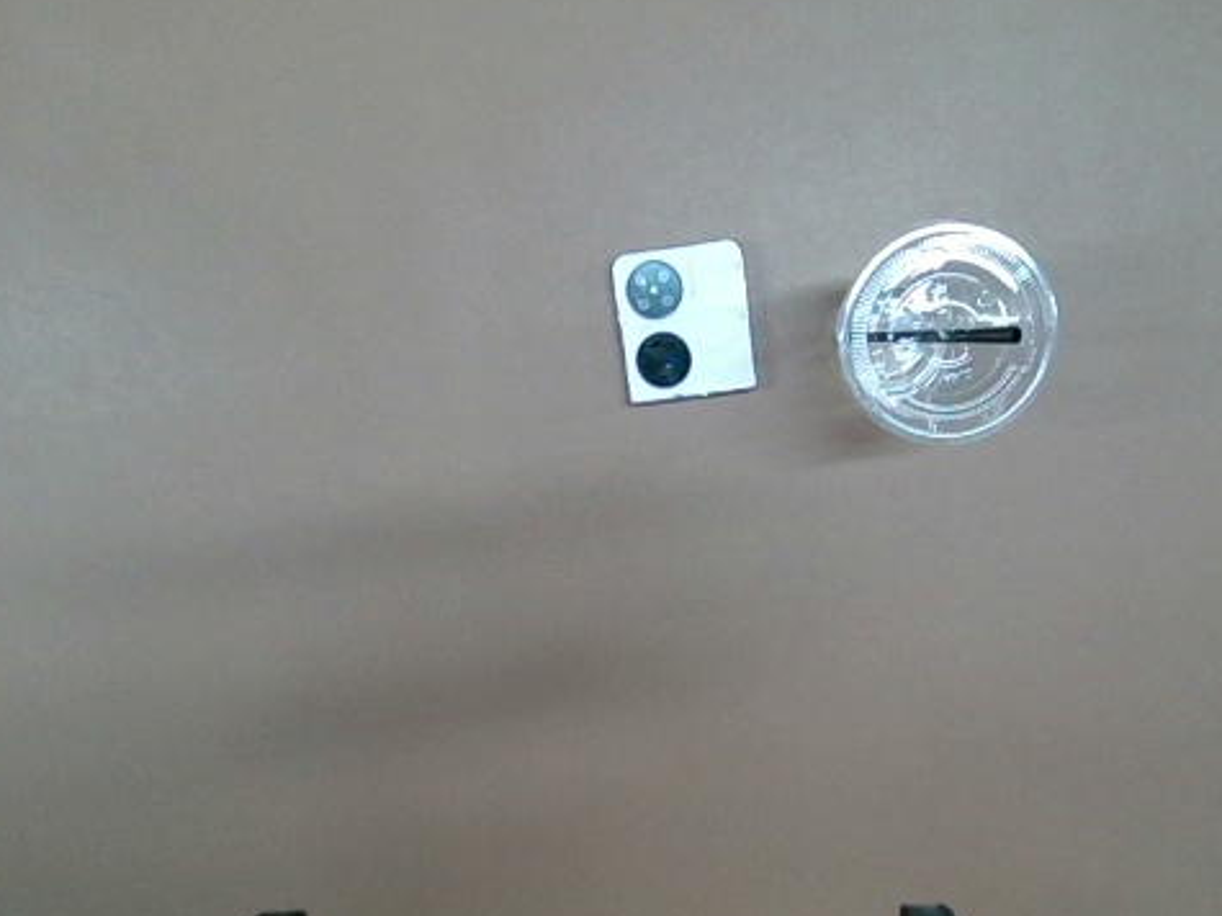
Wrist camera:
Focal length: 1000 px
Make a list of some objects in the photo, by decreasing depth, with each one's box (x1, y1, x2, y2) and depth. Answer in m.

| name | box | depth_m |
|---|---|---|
| white rectangular device | [612, 239, 756, 404] | 0.579 |
| clear plastic cup lid | [836, 224, 1057, 443] | 0.447 |

